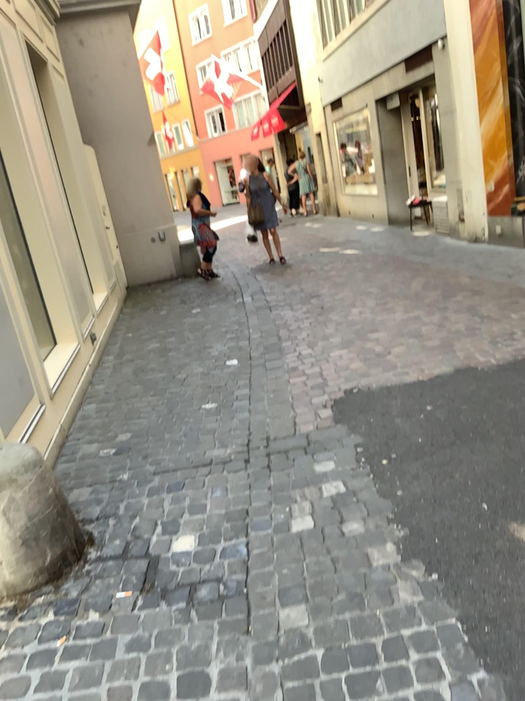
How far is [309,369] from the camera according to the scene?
4.07m

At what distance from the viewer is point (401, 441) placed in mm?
2818

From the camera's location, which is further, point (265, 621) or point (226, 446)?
point (226, 446)

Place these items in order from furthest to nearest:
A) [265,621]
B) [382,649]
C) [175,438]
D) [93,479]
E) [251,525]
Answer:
[175,438] → [93,479] → [251,525] → [265,621] → [382,649]

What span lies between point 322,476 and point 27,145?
3.52 meters

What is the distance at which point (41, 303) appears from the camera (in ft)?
13.3

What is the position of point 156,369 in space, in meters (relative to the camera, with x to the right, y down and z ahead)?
(-0.86, 0.17, 4.66)

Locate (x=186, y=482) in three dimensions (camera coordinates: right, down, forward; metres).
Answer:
(-0.37, 0.64, 2.81)

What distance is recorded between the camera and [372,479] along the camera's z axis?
254cm

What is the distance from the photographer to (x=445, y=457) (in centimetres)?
258

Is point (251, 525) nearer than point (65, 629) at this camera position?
No

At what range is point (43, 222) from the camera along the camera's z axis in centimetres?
442

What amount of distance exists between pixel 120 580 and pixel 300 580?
0.68m

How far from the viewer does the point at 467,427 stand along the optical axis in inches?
110

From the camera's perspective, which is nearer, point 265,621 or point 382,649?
point 382,649

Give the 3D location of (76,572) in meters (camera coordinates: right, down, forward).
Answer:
(-0.72, 0.86, 2.25)

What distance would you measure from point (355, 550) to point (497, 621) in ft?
1.80

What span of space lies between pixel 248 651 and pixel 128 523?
0.96 meters

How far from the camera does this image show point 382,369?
12.4 ft

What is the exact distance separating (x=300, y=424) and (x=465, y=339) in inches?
57.8

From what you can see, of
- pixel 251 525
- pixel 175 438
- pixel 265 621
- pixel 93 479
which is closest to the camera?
pixel 265 621

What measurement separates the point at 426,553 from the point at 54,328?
312cm

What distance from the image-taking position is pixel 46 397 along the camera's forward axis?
323 centimetres
